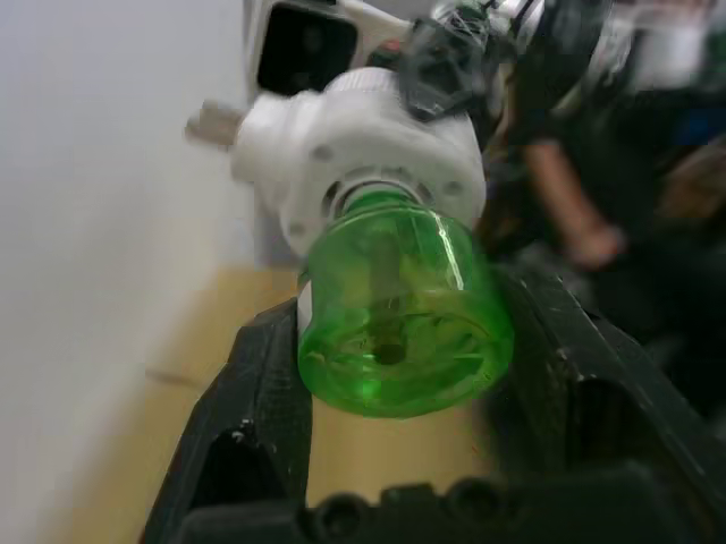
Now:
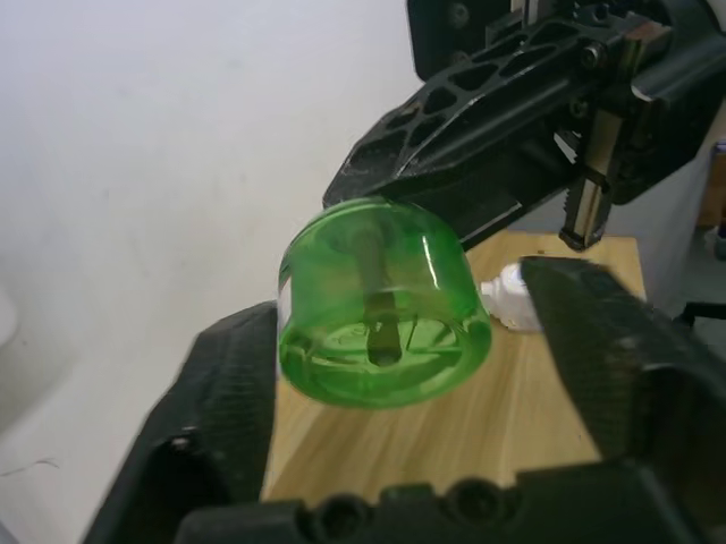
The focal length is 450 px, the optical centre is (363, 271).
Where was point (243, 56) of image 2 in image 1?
[68, 123]
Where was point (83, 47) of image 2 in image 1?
out of view
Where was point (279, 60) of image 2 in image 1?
[111, 122]
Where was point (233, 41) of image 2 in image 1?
[53, 109]
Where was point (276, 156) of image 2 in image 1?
[124, 225]
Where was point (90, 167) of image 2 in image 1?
out of view
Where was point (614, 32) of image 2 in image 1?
moved
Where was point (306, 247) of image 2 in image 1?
moved
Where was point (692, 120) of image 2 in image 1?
moved
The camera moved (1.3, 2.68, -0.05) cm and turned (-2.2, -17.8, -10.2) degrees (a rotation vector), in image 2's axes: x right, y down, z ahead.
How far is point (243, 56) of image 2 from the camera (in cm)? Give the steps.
Same point in image 1: (68, 123)
Lens distortion: small
Corrected for the turn = (68, 123) rotated by (2.2, 17.8, 10.2) degrees = (263, 91)
Shift in y = 91 - 56 = 35 px
Pixels from centre = 91 - 271 = -180 px
Depth = (focal length * move down - pixels from centre * move ahead) / shift = (450 * 2.68 - (-180) * (-0.05)) / 35 = (1206 - 9) / 35 = 1197 / 35 = 34.2 cm
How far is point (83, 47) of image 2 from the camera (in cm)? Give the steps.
Same point in image 1: out of view, so can't triangulate
Estimated depth ≈ 22.8 cm
